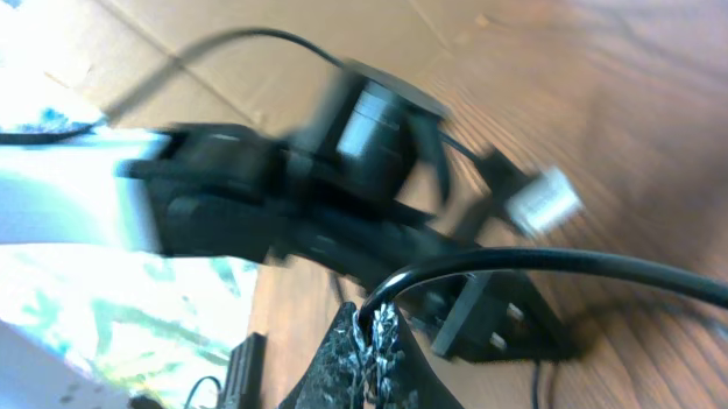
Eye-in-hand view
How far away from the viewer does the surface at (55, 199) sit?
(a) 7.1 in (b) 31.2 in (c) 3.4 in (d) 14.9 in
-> (a)
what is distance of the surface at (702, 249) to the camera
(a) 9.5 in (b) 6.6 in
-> (a)
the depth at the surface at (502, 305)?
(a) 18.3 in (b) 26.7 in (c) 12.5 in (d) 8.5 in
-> (d)
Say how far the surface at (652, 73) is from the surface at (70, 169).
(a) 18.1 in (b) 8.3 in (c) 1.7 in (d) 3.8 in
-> (a)
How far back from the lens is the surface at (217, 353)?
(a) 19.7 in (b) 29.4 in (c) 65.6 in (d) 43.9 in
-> (d)
